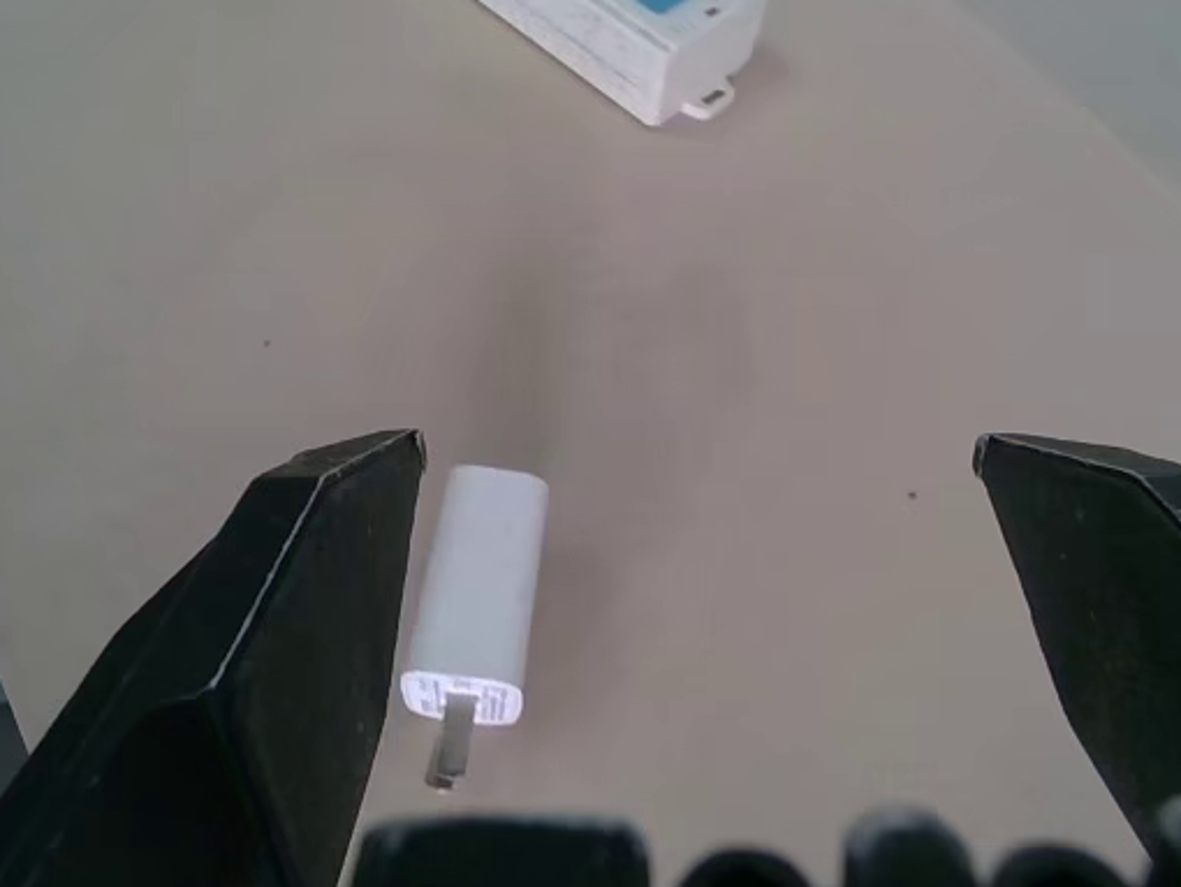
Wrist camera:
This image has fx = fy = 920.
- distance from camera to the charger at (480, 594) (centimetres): 17.8
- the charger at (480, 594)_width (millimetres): 21
